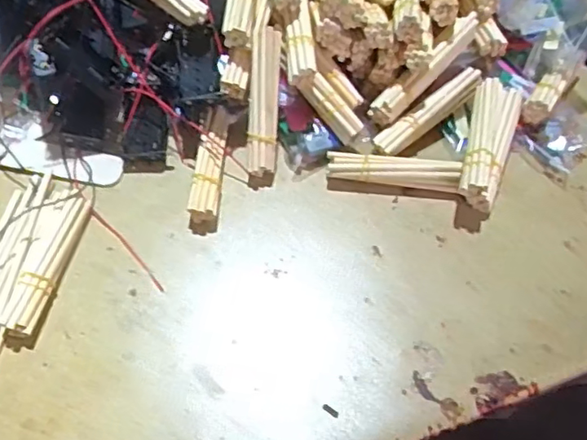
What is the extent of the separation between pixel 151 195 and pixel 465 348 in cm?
24.3

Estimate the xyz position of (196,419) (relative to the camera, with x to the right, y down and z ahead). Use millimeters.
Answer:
(-57, 117, 338)

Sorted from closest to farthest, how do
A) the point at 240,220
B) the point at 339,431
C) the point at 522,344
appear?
the point at 339,431 → the point at 522,344 → the point at 240,220

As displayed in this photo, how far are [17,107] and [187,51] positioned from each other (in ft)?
0.467

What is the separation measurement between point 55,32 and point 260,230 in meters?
0.200

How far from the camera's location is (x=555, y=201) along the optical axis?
43.2 centimetres

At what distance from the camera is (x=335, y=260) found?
396 millimetres

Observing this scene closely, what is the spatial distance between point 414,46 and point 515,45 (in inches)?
4.96

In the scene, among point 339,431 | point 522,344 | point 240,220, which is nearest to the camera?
point 339,431

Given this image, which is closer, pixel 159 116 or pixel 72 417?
pixel 72 417

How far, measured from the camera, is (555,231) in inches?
16.32

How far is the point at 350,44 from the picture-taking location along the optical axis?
0.434m

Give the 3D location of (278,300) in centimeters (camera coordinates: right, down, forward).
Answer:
(-1.0, 5.3, 37.9)

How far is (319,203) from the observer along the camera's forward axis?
424mm

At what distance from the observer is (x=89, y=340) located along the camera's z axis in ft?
1.181

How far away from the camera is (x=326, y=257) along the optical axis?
39.6 cm

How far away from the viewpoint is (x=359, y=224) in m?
0.413

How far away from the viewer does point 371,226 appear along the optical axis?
0.412 m

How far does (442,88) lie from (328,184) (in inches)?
4.67

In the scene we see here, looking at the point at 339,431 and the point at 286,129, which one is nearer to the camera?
the point at 339,431

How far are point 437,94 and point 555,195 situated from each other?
11.8 cm

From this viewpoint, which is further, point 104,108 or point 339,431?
point 104,108

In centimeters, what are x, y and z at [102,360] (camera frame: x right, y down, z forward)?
(-11.8, 8.7, 35.4)
